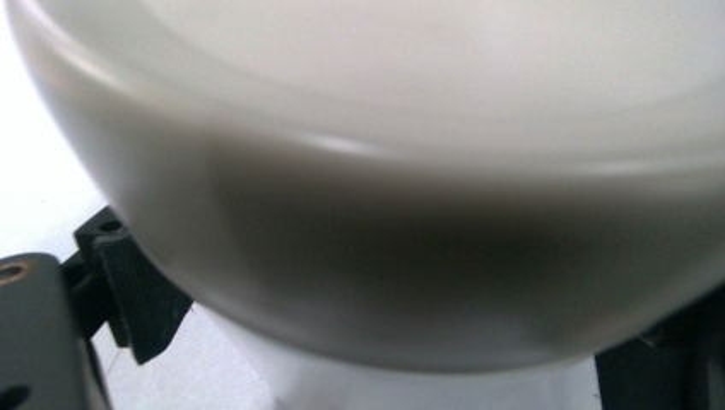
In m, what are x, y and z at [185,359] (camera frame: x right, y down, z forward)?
(-0.073, 0.063, 0.151)

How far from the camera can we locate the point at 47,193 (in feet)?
0.60

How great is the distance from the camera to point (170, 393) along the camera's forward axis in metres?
0.14

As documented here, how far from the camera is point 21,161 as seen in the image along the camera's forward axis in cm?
19.4

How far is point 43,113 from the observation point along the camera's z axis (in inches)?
8.39

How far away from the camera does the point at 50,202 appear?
0.597 ft

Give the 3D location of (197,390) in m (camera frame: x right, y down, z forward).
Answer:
(-0.065, 0.073, 0.146)

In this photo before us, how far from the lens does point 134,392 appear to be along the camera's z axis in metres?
0.14

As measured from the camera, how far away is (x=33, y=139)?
20.2 cm

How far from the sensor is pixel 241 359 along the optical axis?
0.504ft

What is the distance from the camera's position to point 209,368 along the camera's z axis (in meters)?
0.15

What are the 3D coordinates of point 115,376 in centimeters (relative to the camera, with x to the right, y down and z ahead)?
(-9.7, 6.7, 14.4)
